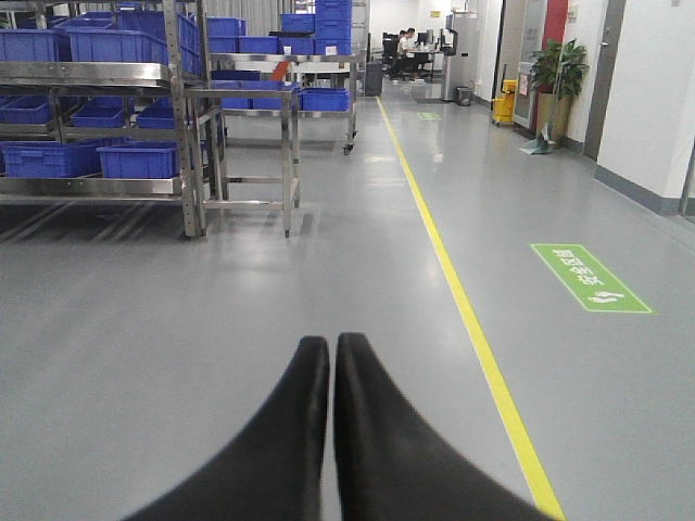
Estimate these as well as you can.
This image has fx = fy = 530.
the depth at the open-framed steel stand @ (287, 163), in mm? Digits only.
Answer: 2780
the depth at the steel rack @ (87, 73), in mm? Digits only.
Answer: 2458
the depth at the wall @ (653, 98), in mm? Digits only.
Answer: 3439
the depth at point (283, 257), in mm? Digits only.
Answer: 2635
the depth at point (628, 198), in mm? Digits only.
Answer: 3697
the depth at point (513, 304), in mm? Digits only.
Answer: 2213
